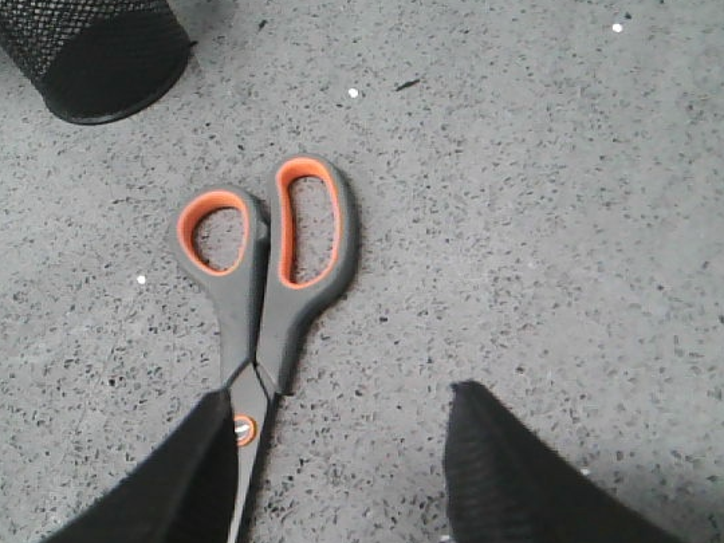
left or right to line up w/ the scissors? Going by the photo, left.
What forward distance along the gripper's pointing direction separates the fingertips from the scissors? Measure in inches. The scissors: 4.9 in.
